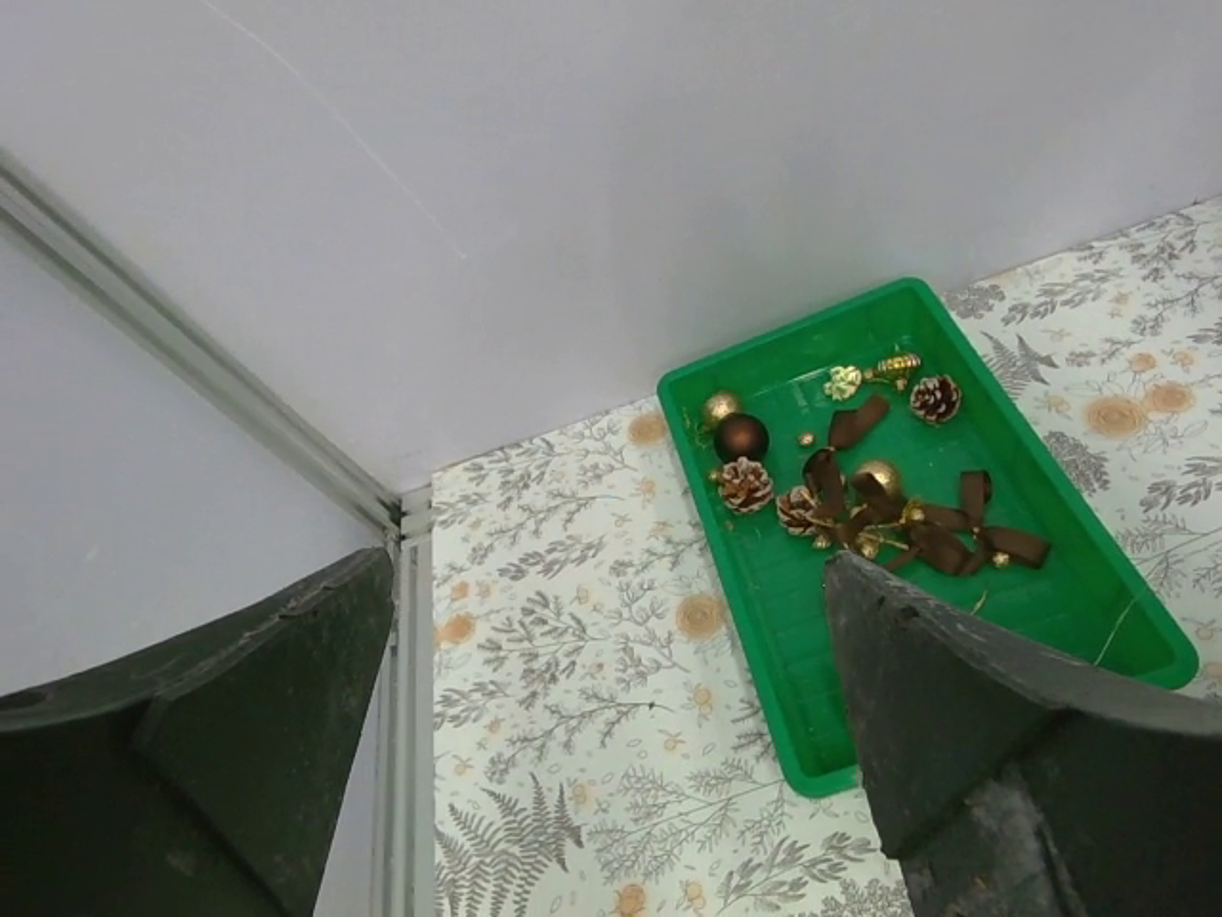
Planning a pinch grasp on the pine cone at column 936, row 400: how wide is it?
The width of the pine cone at column 936, row 400 is 0.037 m.
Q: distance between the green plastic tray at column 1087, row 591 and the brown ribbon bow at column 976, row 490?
The distance separating the green plastic tray at column 1087, row 591 and the brown ribbon bow at column 976, row 490 is roughly 0.102 m.
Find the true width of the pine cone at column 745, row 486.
Side to side, the width of the pine cone at column 745, row 486 is about 0.039 m.
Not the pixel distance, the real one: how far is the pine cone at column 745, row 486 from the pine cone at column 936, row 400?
The estimated distance from the pine cone at column 936, row 400 to the pine cone at column 745, row 486 is 0.168 m.
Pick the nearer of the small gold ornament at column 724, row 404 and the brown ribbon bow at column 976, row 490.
Comparing the small gold ornament at column 724, row 404 with the brown ribbon bow at column 976, row 490, the nearer to the camera is the brown ribbon bow.
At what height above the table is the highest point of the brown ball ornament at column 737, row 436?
Measured up from the table, the highest point of the brown ball ornament at column 737, row 436 is at 0.044 m.
